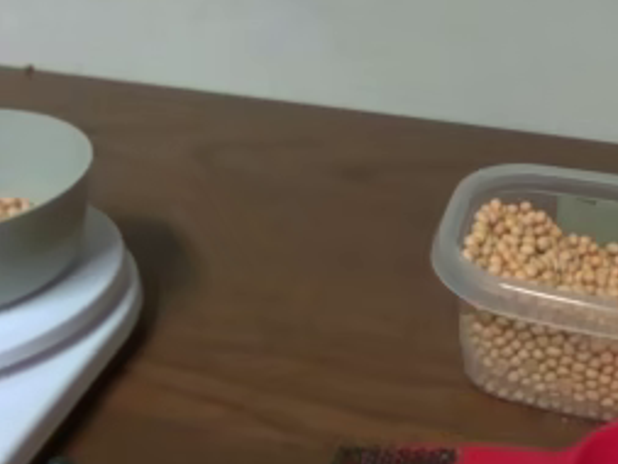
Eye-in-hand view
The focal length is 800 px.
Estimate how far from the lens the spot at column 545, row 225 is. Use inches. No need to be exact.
Around 15 in.
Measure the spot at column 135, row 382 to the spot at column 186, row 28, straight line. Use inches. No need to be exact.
14 in
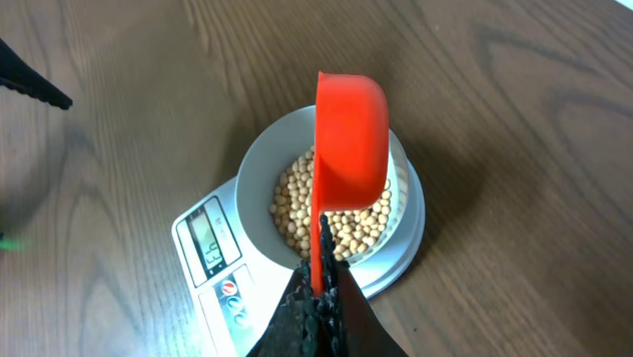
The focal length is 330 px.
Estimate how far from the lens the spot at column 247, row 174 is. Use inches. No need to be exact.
Around 9 in.
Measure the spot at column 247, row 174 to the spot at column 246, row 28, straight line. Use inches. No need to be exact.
10 in
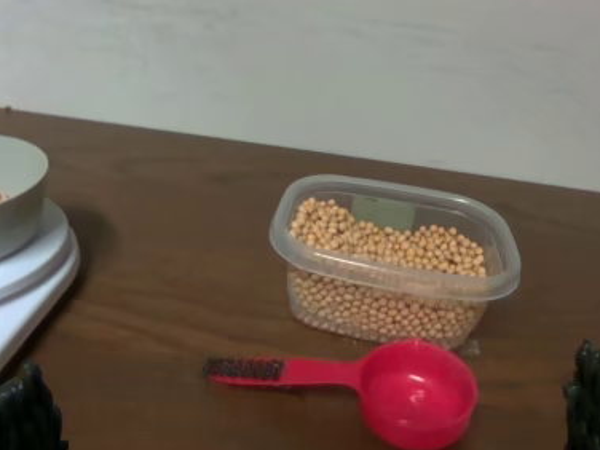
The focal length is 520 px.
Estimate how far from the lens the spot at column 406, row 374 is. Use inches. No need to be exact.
Around 12 in.
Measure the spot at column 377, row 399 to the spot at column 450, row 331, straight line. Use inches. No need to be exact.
3 in
